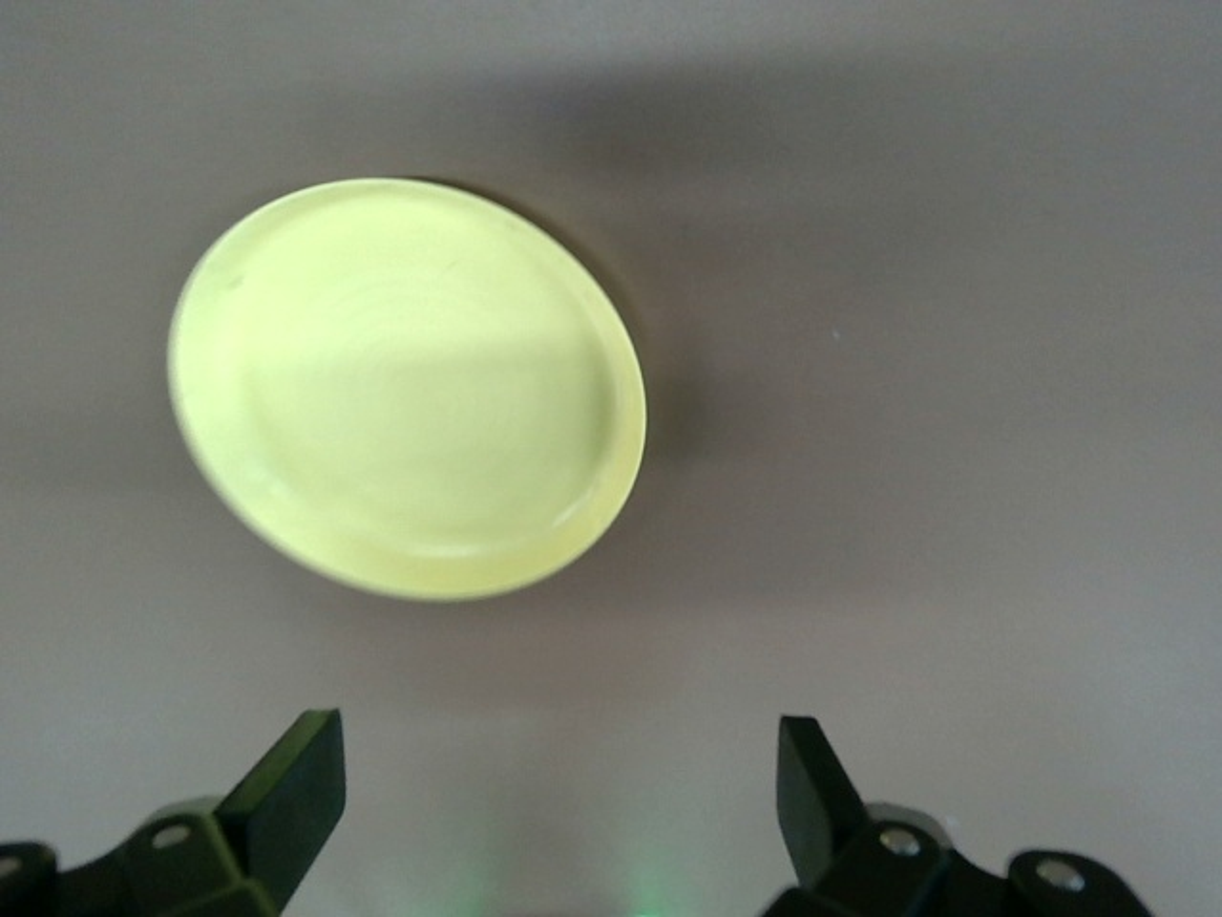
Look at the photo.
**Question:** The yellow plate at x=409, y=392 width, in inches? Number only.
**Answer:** 7.4

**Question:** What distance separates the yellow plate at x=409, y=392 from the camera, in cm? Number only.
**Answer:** 30.5

